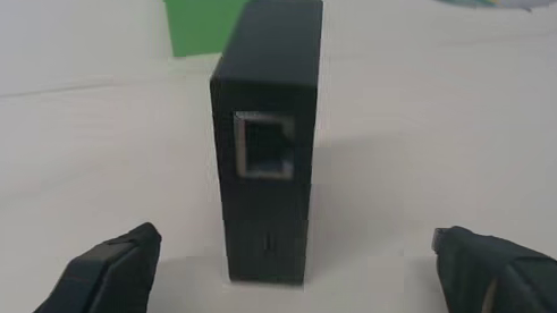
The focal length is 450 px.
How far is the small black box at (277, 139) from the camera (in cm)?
8.7
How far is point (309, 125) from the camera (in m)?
0.083
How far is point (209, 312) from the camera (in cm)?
10.6
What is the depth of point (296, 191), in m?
0.093
